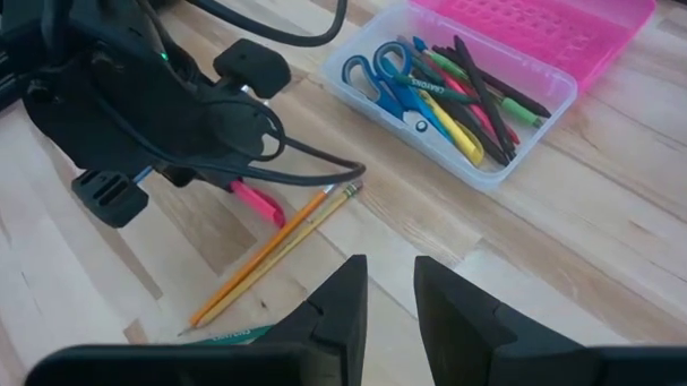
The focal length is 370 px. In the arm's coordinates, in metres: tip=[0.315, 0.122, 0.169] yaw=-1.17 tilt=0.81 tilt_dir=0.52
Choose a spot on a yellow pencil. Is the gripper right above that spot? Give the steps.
Yellow pencil: pixel (351, 190)
Going straight down, the gripper lands at: (401, 337)
Offset right in the picture ≈ -0.039 m
Offset up in the picture ≈ 0.132 m
Picture right, in the arm's axes = (cos(yaw), sin(yaw)) = (cos(-1.17), sin(-1.17)) = (0.390, -0.921)
Picture up, in the arm's axes = (-sin(yaw), cos(yaw)) = (0.921, 0.390)
Move = offset right × picture right + offset up × picture up = -0.039 × (0.390, -0.921) + 0.132 × (0.921, 0.390) = (0.106, 0.087) m
Target = tip + move = (0.315, 0.122) + (0.106, 0.087) = (0.421, 0.209) m
Length of the move = √(0.106² + 0.087²) = 0.137 m
Lined up (within 0.02 m)? 0.137 ≥ 0.02, so no
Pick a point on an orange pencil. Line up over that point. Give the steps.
Orange pencil: pixel (318, 198)
Going straight down, the gripper lands at: (401, 337)
Offset right in the picture ≈ -0.070 m
Offset up in the picture ≈ 0.125 m
Picture right, in the arm's axes = (cos(yaw), sin(yaw)) = (cos(-1.17), sin(-1.17)) = (0.390, -0.921)
Picture up, in the arm's axes = (-sin(yaw), cos(yaw)) = (0.921, 0.390)
Move = offset right × picture right + offset up × picture up = -0.070 × (0.390, -0.921) + 0.125 × (0.921, 0.390) = (0.088, 0.113) m
Target = tip + move = (0.315, 0.122) + (0.088, 0.113) = (0.403, 0.235) m
Length of the move = √(0.088² + 0.113²) = 0.143 m
Lined up already (within 0.02 m)? 0.143 ≥ 0.02, so no
